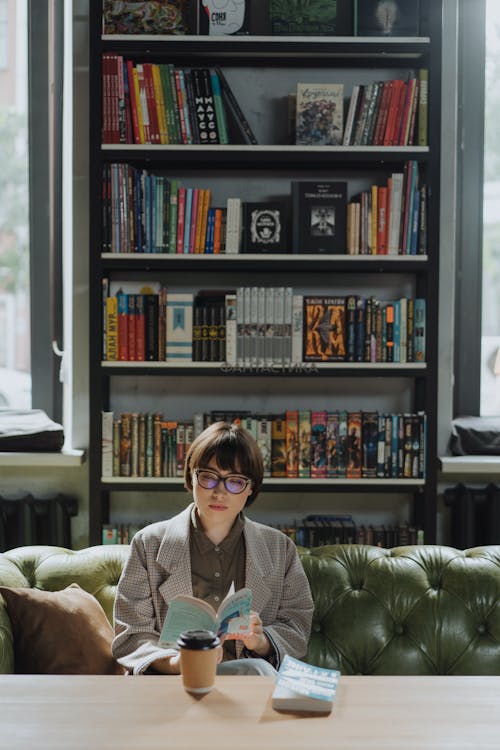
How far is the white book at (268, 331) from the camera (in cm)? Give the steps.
Opposite edges: (269, 287), (268, 364)
Real span ≈ 28.1 cm
Apparent span = sqrt((269 - 268)^2 + (364 - 287)^2) = 77 px
Focal length ≈ 850 px
Depth = focal length * real span / apparent span = 850 * 28.1 / 77 = 310.2 cm
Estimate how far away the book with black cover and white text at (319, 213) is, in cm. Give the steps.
Opposite edges: (319, 181), (319, 254)
Real span ≈ 26.6 cm
Apparent span = 254 - 181 = 73 px
Depth = focal length * real span / apparent span = 850 * 26.6 / 73 = 309.7 cm
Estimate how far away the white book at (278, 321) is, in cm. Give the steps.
Opposite edges: (280, 287), (278, 364)
Real span ≈ 27.9 cm
Apparent span = sqrt((280 - 278)^2 + (364 - 287)^2) = 77 px
Depth = focal length * real span / apparent span = 850 * 27.9 / 77 = 308.0 cm
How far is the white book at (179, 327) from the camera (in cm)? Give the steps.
Opposite edges: (180, 292), (178, 362)
Real span ≈ 25.4 cm
Apparent span = sqrt((180 - 178)^2 + (362 - 292)^2) = 70 px
Depth = focal length * real span / apparent span = 850 * 25.4 / 70 = 308.4 cm
